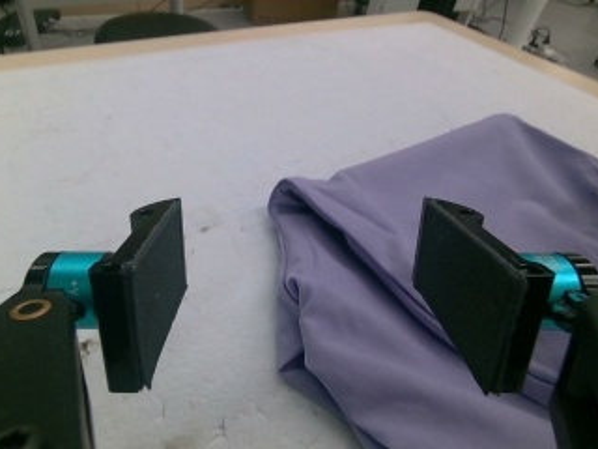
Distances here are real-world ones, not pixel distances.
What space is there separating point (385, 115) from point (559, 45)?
327.4 cm

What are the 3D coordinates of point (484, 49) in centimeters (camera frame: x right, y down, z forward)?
(21.0, -19.9, 47.8)

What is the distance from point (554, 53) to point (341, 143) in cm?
314.2

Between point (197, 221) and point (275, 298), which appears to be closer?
point (275, 298)

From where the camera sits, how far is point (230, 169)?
0.775ft

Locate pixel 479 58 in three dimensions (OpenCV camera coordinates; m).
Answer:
(0.193, -0.179, 0.453)

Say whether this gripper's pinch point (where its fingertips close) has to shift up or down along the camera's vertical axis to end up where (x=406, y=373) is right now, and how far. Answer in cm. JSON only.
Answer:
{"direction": "down", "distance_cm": 4.2}

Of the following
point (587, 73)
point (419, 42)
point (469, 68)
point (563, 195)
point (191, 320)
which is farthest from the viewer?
point (587, 73)

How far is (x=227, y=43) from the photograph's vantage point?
1.230ft

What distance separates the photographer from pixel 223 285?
17.6 cm

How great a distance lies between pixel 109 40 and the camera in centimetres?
90.7

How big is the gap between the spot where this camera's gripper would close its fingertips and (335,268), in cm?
6.7

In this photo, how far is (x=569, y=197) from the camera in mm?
258

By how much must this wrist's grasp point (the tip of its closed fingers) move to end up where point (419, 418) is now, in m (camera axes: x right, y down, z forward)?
(0.037, 0.053, 0.016)

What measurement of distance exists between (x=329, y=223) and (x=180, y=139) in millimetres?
116

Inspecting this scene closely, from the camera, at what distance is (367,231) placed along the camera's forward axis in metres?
0.191

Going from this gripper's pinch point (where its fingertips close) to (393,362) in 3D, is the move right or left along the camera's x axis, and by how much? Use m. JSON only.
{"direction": "right", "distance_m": 0.033}

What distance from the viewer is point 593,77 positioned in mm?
2552

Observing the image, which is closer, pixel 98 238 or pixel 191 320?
pixel 191 320

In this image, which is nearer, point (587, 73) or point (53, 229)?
point (53, 229)

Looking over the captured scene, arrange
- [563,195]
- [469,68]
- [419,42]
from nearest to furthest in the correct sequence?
1. [563,195]
2. [469,68]
3. [419,42]

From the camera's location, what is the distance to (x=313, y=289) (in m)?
0.154

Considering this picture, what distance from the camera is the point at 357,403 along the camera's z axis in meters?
0.137

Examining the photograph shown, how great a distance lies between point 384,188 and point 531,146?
0.396ft

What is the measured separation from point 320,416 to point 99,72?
288mm

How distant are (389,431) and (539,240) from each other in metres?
0.151

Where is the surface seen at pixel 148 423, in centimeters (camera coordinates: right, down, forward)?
(-5.0, 6.6, 13.0)
